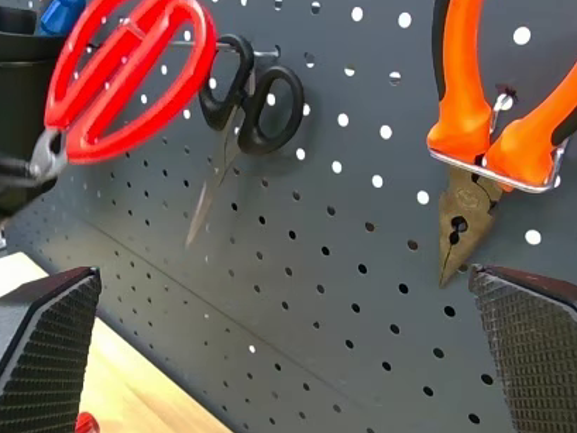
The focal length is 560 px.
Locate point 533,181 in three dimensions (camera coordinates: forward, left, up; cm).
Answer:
(19.9, -8.3, 1.2)

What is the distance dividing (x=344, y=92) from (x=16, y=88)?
217mm

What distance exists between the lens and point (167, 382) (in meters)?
0.455

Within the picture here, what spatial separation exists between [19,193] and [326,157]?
14.2 centimetres

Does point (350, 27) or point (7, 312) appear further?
point (350, 27)

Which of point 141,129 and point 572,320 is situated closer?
point 572,320

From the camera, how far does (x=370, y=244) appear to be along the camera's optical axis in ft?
0.887

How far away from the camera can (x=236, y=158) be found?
1.055ft

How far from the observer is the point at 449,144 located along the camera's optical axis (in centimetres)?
20.6

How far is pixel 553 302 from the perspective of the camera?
8.5cm

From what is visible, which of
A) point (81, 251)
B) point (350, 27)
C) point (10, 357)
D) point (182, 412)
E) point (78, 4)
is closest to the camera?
point (10, 357)

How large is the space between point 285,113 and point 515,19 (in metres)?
0.113

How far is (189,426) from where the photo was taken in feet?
1.354

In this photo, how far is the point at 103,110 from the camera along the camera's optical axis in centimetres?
21.8

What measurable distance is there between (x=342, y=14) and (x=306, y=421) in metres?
0.237

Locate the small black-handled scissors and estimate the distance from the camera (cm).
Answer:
(250, 105), 28.6 cm

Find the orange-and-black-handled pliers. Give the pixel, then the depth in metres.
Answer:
(555,116), 0.187 metres

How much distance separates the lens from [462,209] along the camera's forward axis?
9.03 inches

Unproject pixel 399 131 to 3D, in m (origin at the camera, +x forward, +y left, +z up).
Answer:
(0.243, -0.047, 0.036)
